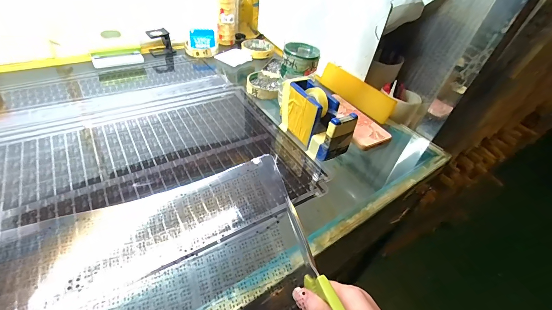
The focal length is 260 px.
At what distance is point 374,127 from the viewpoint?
49.7 cm

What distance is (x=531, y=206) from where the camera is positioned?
117.8 cm

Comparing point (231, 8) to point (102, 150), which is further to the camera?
point (231, 8)

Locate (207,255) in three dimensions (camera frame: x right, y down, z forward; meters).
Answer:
(-0.072, 0.105, 0.274)

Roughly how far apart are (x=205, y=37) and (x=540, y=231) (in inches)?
62.96

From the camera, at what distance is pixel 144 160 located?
0.38m

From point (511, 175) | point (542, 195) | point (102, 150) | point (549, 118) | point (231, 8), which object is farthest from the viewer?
point (542, 195)

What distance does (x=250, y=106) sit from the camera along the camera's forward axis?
0.52 metres

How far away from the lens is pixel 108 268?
0.26 meters

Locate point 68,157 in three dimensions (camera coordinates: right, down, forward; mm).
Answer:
(-289, 4, 364)

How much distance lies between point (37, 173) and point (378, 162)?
0.69 meters

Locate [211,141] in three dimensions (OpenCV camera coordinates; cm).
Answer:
(-10.4, -2.2, 42.4)

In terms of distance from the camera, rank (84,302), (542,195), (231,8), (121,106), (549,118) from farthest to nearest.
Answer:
(542,195) → (549,118) → (231,8) → (121,106) → (84,302)

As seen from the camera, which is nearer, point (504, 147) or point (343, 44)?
point (343, 44)

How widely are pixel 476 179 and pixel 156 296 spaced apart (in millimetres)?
1225

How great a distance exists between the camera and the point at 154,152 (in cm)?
39.1

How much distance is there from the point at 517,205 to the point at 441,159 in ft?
3.65

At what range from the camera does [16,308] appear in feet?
0.74

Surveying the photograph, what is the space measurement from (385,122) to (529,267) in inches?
53.96

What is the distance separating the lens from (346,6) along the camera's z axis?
0.55m

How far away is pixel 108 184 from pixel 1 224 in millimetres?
105

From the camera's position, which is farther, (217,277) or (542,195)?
(542,195)

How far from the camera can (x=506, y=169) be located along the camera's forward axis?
1.12 meters
